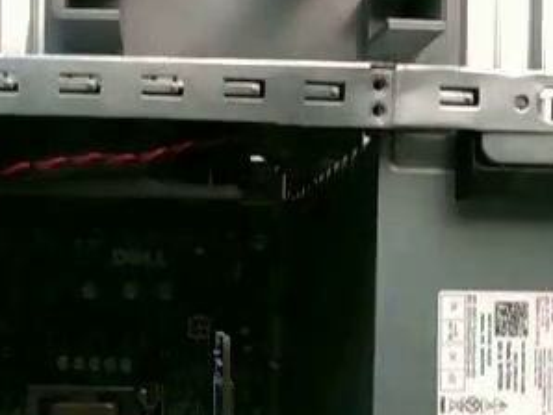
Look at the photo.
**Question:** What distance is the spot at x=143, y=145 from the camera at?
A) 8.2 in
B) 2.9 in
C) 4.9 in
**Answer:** A)

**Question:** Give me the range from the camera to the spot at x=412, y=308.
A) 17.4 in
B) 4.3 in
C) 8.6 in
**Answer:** C)

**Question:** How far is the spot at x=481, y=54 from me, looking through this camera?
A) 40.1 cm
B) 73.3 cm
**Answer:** A)

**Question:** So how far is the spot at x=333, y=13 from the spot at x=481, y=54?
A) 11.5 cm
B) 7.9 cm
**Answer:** B)

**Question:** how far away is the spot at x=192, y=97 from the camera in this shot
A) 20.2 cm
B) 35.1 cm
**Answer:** A)

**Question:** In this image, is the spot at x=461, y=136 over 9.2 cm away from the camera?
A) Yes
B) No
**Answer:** A)

